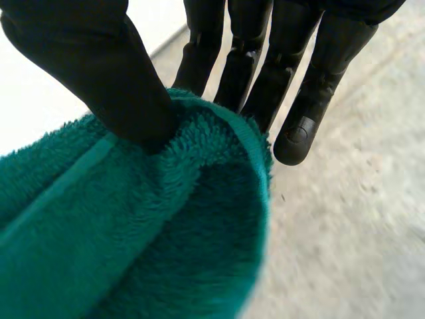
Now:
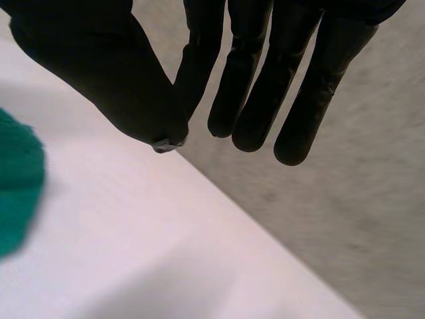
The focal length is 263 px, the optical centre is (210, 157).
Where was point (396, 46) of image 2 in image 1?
[344, 235]
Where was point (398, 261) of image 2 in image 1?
out of view
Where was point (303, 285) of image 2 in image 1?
out of view
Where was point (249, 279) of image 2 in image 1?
out of view
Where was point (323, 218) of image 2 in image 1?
out of view
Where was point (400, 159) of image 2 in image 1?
out of view
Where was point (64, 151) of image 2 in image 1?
out of view
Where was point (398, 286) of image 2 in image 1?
out of view
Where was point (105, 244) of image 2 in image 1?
out of view
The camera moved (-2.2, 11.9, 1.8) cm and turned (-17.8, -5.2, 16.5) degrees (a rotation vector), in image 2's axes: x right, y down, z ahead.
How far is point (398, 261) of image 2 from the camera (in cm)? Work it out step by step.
In image 1: out of view, so can't triangulate
Depth by eye ≈ 51.4 cm
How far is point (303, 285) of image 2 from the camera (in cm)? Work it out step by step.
In image 1: out of view, so can't triangulate
Depth by eye ≈ 50.4 cm
